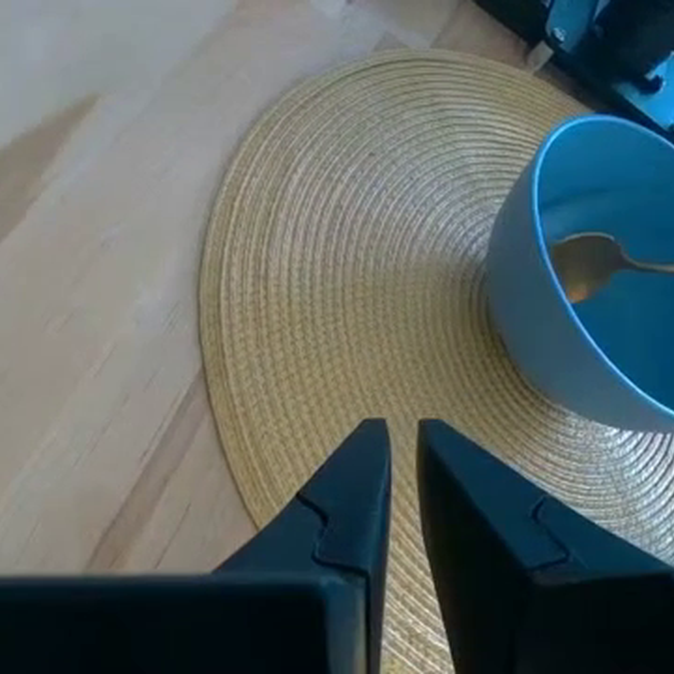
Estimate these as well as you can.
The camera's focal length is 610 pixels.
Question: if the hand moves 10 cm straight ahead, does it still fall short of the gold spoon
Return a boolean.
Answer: true

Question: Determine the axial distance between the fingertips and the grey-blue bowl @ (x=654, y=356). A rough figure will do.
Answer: 18 cm

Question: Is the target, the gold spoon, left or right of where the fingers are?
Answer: right

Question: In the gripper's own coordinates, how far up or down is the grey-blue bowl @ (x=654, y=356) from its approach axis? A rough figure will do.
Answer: down by 6 cm

